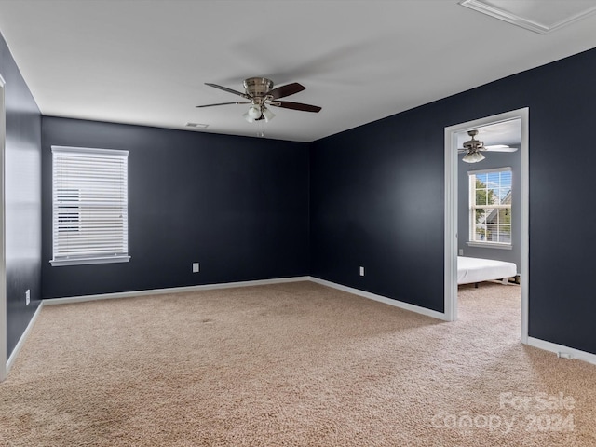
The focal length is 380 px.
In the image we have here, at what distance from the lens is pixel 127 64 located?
10.6 feet

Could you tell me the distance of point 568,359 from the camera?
299 cm

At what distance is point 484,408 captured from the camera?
88.4 inches

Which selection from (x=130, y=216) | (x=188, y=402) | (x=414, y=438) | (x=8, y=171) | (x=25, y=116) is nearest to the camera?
(x=414, y=438)

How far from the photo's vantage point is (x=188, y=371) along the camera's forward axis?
2.81 meters

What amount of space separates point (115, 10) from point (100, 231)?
11.7ft

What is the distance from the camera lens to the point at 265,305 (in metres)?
4.84

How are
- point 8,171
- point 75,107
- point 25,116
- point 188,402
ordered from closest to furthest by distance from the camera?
point 188,402 → point 8,171 → point 25,116 → point 75,107

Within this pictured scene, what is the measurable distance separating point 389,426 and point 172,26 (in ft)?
9.30

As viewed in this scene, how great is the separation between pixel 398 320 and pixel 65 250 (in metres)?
4.33

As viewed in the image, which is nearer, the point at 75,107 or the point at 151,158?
the point at 75,107

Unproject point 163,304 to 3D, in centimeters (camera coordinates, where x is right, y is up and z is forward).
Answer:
(-174, -105, 489)

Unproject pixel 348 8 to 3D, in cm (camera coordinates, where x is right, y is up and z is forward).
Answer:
(32, 134, 236)

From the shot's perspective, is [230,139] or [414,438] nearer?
[414,438]

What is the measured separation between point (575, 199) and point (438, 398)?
2.00 m

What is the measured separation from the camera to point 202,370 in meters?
2.82

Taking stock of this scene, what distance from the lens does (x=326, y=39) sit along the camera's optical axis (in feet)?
9.09

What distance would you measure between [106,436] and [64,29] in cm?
260

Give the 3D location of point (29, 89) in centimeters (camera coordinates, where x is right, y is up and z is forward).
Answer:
(-275, 137, 388)

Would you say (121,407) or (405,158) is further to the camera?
(405,158)

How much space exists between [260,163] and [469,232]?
15.3ft

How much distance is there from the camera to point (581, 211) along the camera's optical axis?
9.94 feet

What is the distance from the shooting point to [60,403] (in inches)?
91.4
